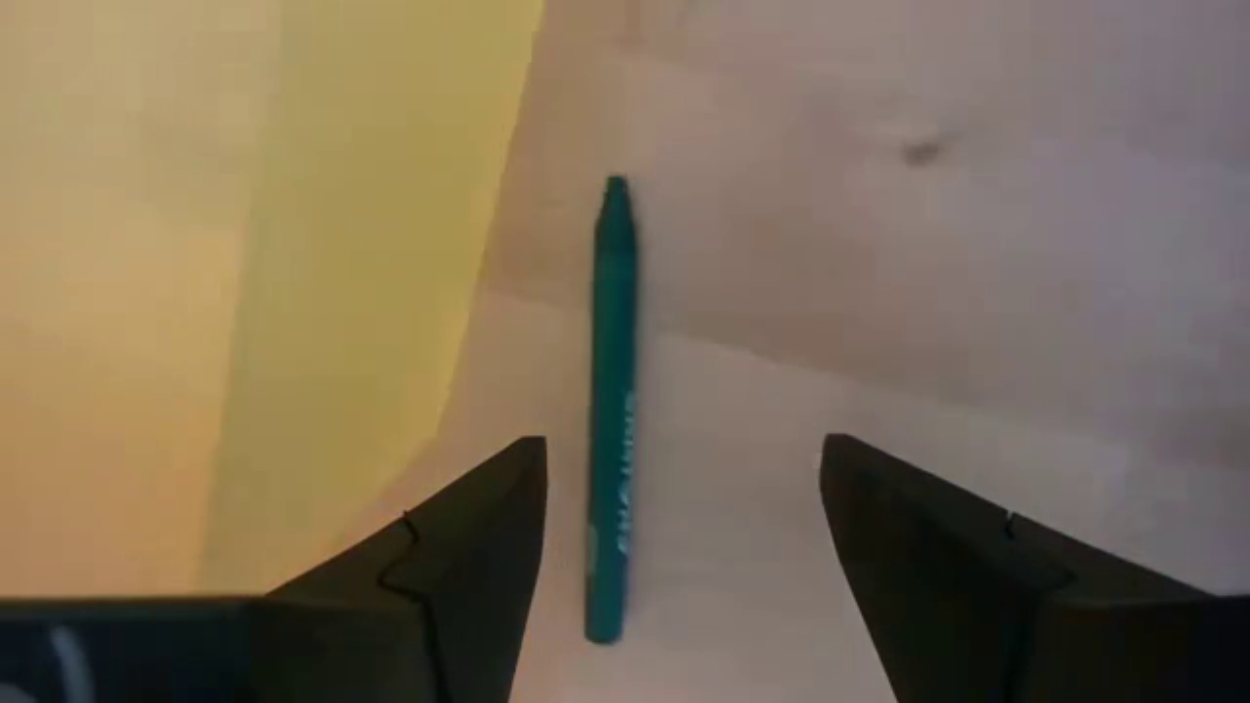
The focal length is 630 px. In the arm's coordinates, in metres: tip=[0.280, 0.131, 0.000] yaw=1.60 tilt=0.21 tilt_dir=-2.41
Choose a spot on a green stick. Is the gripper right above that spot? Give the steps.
Green stick: pixel (610, 409)
Going straight down, the gripper lands at: (691, 448)
Gap right in the image ≈ -0.016 m
Gap up in the image ≈ 0.007 m
Image right, in the arm's axes = (cos(yaw), sin(yaw)) = (cos(1.60), sin(1.60)) = (-0.029, 1.000)
Image up, in the arm's axes = (-sin(yaw), cos(yaw)) = (-1.000, -0.029)
Move = gap right · image right + gap up · image up = -0.016 · (-0.029, 1.000) + 0.007 · (-1.000, -0.029) = (-0.007, -0.016) m
New position = tip + move = (0.280, 0.131) + (-0.007, -0.016) = (0.273, 0.115) m
Length of the move = √((-0.007)² + (-0.016)²) = 0.017 m
Lined up (within 0.02 m)? 0.017 < 0.02, so yes
